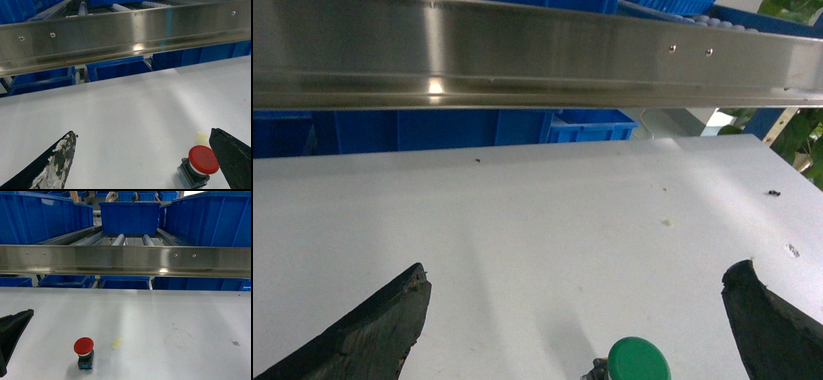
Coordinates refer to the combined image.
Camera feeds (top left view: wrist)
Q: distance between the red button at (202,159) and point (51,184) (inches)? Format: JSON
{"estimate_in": 7.3}
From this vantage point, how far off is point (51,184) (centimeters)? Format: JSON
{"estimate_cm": 7.2}
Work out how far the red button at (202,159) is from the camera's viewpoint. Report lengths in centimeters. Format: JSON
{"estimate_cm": 19.9}
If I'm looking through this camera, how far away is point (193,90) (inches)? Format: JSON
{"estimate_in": 16.1}
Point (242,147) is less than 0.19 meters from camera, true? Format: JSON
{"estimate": true}
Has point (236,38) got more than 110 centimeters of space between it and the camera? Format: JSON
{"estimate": false}
